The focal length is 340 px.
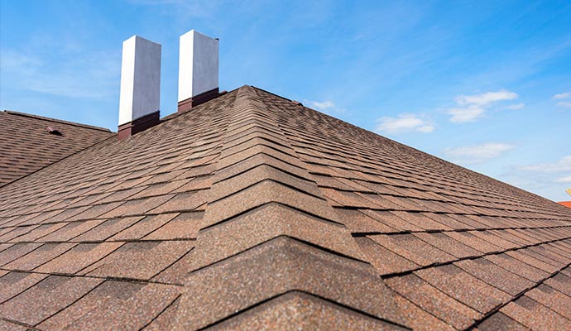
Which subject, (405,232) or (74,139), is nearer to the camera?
(405,232)

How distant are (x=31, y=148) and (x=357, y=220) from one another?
10755 mm

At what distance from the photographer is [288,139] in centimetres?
312

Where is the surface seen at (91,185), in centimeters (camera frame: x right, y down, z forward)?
(-223, 23, 388)

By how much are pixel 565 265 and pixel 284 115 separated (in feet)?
12.2

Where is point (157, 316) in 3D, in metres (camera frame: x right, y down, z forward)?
(-0.39, 0.46, 1.03)

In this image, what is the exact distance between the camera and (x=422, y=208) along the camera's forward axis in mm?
2699

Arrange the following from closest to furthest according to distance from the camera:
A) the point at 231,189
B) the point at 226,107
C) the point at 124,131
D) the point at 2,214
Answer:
the point at 231,189, the point at 2,214, the point at 226,107, the point at 124,131

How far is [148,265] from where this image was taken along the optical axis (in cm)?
137

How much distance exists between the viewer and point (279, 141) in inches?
108

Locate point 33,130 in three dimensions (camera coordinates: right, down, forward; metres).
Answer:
(-8.06, -1.13, 10.82)

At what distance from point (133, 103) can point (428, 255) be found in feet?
25.1

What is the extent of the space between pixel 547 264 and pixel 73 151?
10645mm

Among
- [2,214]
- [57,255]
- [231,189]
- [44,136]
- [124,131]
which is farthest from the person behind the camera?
[44,136]

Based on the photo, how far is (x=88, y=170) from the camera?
209 inches

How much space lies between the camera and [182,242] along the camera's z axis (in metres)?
1.45

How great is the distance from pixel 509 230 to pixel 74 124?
13.9 m

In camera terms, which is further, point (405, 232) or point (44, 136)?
point (44, 136)

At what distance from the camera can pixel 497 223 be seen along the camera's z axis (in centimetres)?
333

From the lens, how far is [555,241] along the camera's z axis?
355cm

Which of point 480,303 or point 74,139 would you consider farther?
point 74,139

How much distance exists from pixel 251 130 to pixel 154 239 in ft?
4.92

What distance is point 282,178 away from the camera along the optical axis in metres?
1.70
